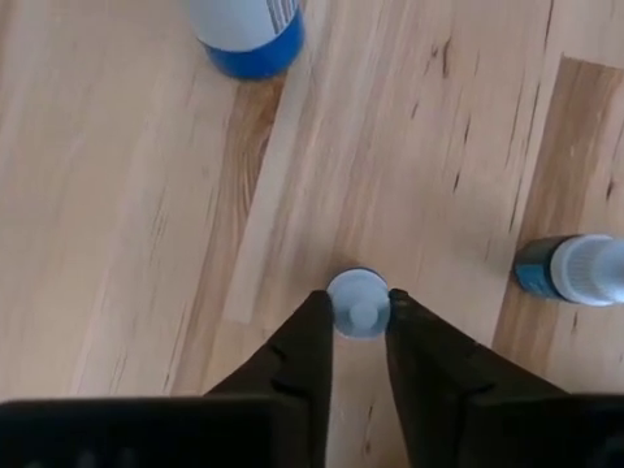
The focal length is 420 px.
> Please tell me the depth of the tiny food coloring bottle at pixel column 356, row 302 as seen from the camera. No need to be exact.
~4 in
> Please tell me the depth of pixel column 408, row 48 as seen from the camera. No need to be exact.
~6 in
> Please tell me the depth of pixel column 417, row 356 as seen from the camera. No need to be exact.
~3 in
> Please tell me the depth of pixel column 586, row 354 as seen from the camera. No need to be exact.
~5 in
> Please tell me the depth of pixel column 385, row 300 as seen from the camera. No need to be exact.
~4 in
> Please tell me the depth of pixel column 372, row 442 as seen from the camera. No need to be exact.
~5 in
